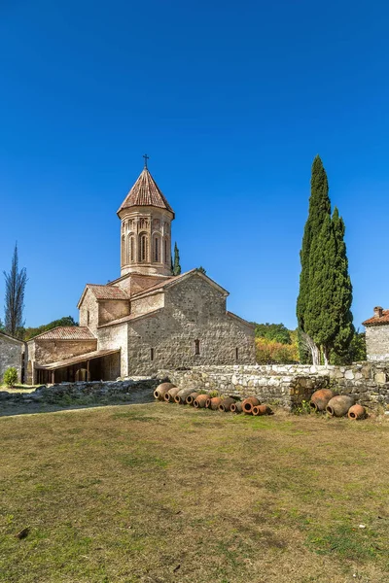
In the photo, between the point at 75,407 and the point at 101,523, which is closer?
the point at 101,523

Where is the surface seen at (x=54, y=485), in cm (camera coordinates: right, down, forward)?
(-169, 235, 489)

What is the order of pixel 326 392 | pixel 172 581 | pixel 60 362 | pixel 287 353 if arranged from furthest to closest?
1. pixel 287 353
2. pixel 60 362
3. pixel 326 392
4. pixel 172 581

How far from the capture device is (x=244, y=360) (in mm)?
24672

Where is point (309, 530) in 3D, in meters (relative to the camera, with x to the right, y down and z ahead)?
(1.03, 2.13, 3.60)

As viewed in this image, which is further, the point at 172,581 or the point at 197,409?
the point at 197,409

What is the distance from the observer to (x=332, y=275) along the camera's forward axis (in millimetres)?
23953

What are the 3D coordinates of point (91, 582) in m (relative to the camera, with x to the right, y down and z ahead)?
(-0.71, 2.01, 2.78)

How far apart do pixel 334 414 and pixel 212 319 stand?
15.0 meters

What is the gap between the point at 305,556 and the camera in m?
3.14

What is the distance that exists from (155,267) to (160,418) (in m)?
17.0

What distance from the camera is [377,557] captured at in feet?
10.3

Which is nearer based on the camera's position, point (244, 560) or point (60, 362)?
point (244, 560)

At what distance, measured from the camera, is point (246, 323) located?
25125mm

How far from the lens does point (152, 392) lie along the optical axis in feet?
52.9

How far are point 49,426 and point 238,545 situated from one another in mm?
7161

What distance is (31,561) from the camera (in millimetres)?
3070

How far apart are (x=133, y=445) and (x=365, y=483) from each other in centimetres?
385

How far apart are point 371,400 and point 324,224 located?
1722cm

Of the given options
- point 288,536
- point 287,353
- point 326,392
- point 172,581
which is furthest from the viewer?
point 287,353

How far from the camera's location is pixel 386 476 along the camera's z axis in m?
5.09

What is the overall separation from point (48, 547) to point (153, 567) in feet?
3.08

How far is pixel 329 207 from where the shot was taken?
84.8 ft
